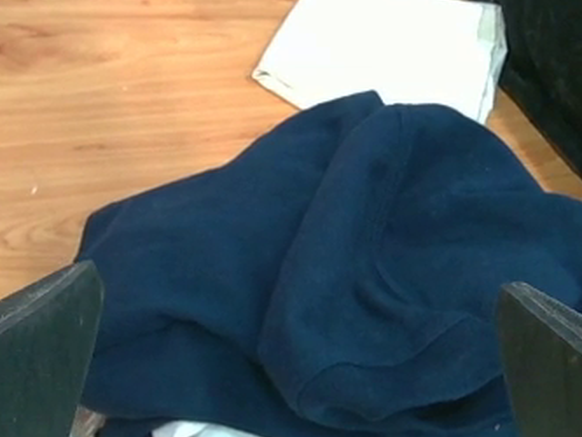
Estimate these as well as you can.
If I'm looking through this camera, how far away is the spot at (x=144, y=32)? Tell me briefly. -> Approximately 59.8 centimeters.
Estimate how far from the lens the spot at (x=229, y=90) is. Tell me briefly. -> 58.9 centimeters.
What's the camera depth reading for the spot at (x=444, y=184)? Tell me briefly. -> Approximately 30.8 centimeters.
Tell me the distance from the viewpoint to the spot at (x=471, y=436). Tell me briefly. -> Somewhere near 24.7 centimeters.
Nearer to camera: the spot at (x=362, y=339), or the spot at (x=81, y=175)? Answer in a sentence. -> The spot at (x=362, y=339) is the nearer one.
How much distance separates the camera from the spot at (x=273, y=292)? Tell me briefly. -> 24.4 centimeters.
Next, the distance between the spot at (x=471, y=436) and the spot at (x=229, y=90). Tell me briefly. -> Straight line: 40.9 centimeters.
